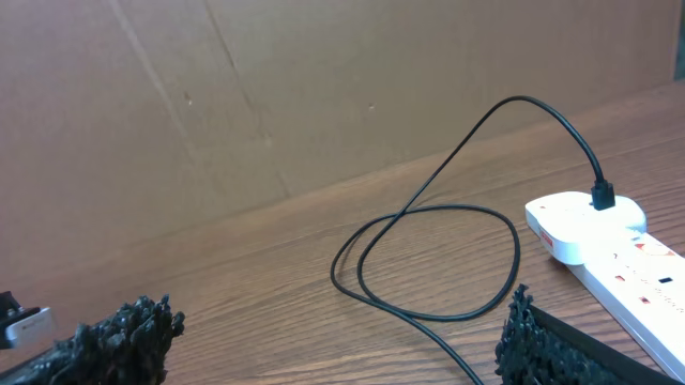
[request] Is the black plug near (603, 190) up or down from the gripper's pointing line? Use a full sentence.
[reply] In the gripper frame, pointing straight at the black plug near (603, 190) requires the gripper to move down.
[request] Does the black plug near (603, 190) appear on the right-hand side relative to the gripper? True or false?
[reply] true
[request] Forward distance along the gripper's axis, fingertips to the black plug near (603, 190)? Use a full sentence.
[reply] For the fingertips to be even with the black plug near (603, 190), the arm must advance 0.174 m.
